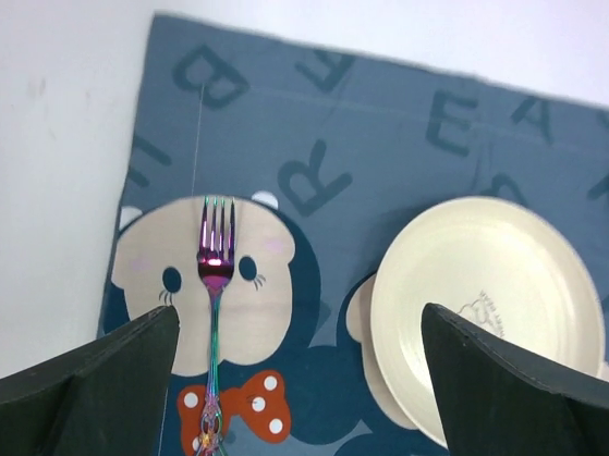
<question>With respect to the gripper, is the plate at (486, 315) located on the left or on the right?
Options: left | right</question>
<answer>right</answer>
<question>Distance, please: fingertips to the placemat at (377, 131).
Options: 73.9 centimetres | 26.5 centimetres | 44.2 centimetres | 15.8 centimetres</question>
<answer>26.5 centimetres</answer>
<question>how far is the plate at (486, 315) in front of gripper along the direction its pointing
Options: 20.4 centimetres | 11.5 centimetres | 3.7 centimetres | 6.5 centimetres</question>
<answer>11.5 centimetres</answer>
